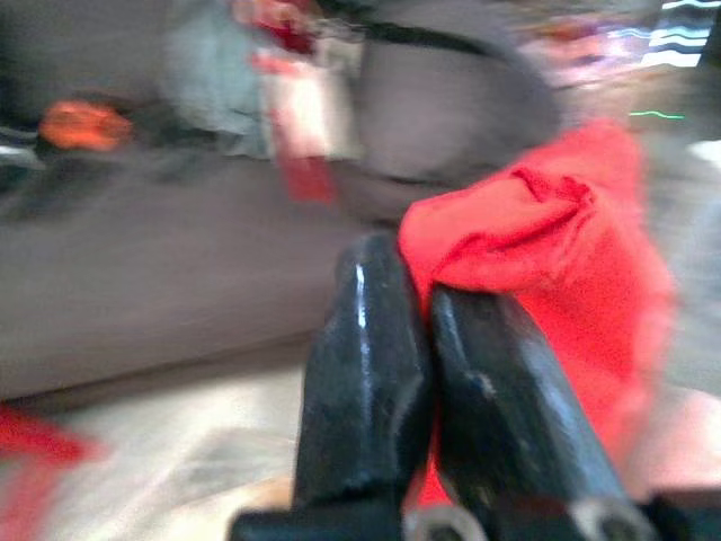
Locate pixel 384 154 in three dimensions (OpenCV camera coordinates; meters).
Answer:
(0.032, -0.137, 0.566)

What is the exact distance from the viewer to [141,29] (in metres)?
0.852

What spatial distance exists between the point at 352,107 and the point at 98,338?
0.547m

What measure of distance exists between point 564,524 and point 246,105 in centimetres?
80.4

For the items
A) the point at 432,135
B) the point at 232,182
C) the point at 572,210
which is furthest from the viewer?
the point at 232,182

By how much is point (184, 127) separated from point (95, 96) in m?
0.276

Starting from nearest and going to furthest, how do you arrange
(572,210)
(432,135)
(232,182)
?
1. (572,210)
2. (432,135)
3. (232,182)

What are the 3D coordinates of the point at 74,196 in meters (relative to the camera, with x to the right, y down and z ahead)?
(-0.487, -0.118, 0.781)

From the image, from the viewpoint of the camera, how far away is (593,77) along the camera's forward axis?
81.1 centimetres

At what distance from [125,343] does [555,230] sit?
0.814 meters

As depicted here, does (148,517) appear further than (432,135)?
Yes

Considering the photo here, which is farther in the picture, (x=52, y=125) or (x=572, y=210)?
(x=52, y=125)

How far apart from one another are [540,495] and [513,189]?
45 mm

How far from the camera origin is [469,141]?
534 mm

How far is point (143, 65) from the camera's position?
34.62 inches

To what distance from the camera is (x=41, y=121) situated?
0.899m

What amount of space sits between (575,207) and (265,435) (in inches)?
36.89

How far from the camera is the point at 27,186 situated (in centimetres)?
80.9

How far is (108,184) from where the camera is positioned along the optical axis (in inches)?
30.77

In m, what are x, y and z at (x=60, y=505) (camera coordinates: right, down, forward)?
(-0.576, 0.463, 0.882)

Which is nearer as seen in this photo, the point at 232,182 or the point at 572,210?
the point at 572,210

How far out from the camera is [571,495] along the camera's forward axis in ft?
0.199

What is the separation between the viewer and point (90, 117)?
2.866 ft
